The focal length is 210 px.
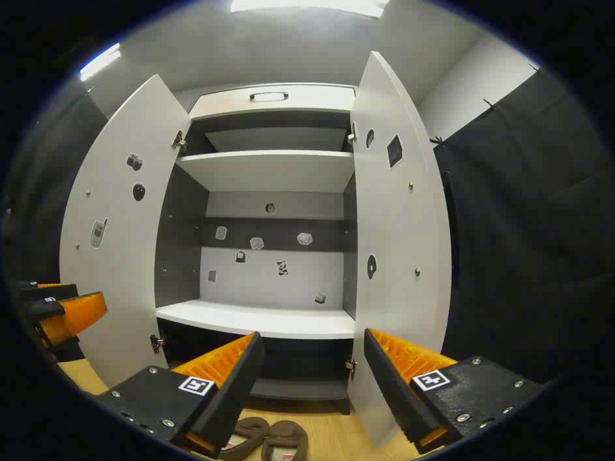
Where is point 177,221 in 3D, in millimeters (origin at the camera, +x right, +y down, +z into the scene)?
(-370, -31, 509)

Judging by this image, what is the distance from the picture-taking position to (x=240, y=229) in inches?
27.25

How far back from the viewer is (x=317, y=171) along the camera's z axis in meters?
0.560

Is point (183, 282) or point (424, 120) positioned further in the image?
point (424, 120)

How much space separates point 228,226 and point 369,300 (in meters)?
0.558

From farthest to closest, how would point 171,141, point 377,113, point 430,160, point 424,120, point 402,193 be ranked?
point 424,120 > point 171,141 > point 377,113 > point 402,193 > point 430,160

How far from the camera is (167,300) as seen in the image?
17.62 inches

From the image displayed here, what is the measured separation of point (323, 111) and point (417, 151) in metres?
0.420

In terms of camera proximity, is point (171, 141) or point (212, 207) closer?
point (171, 141)

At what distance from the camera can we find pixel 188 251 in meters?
0.576

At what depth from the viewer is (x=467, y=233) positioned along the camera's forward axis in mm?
780

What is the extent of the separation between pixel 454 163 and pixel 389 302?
111.8 cm

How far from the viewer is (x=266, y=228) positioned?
697 millimetres

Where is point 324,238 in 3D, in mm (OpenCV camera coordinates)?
(57, 32, 698)

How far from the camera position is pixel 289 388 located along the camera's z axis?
0.382 m

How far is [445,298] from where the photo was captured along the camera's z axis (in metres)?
0.137

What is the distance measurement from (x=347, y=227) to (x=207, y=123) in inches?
23.11
